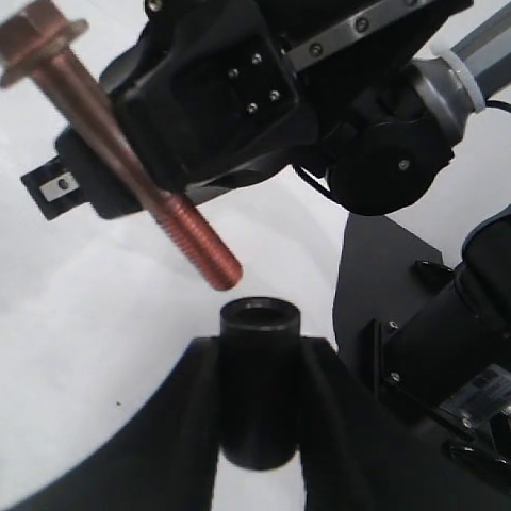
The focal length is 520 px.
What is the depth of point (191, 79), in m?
0.15
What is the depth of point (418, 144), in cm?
25.4
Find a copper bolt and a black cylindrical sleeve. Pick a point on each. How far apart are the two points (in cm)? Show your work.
Copper bolt: pixel (115, 142), depth ≈ 12.9 cm
Black cylindrical sleeve: pixel (258, 409), depth ≈ 10.6 cm
Difference across the image ≈ 6.7 cm
Depth difference = 12.9 - 10.6 = 2.3 cm
Distance = √(difference across the image² + depth difference²) = √(6.7² + 2.3²) = 7.1 cm
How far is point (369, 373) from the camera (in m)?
0.42
